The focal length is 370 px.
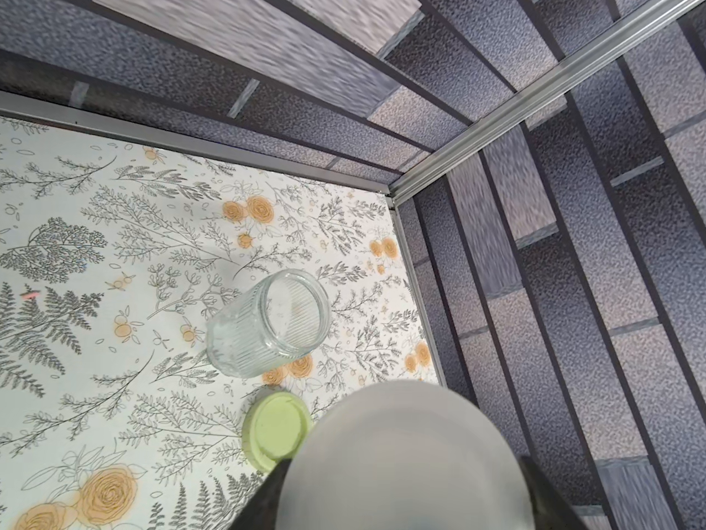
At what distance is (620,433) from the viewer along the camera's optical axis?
531 millimetres

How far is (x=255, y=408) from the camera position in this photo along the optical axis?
43.0cm

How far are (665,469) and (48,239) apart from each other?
0.795m

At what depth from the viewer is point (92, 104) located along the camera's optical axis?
45.6cm

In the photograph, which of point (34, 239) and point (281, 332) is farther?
point (34, 239)

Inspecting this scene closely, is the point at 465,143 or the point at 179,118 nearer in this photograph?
the point at 179,118

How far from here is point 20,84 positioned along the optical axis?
0.414 m

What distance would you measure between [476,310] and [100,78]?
643 mm

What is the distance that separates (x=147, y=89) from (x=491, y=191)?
554 millimetres

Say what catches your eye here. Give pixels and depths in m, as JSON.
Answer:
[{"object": "frosted white lid", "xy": [403, 449], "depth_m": 0.083}, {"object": "wide ribbed jar", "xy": [268, 324], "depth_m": 0.335}]

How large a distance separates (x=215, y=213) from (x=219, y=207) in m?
0.011

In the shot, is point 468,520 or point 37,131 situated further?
point 37,131

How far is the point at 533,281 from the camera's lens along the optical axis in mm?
631

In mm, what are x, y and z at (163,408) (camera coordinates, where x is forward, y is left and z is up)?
(384, 177, -128)

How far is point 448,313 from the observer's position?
29.97 inches

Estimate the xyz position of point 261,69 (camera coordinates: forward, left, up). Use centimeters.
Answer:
(46.8, 10.6, 22.2)

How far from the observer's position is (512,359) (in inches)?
25.96

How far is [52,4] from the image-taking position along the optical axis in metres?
0.351
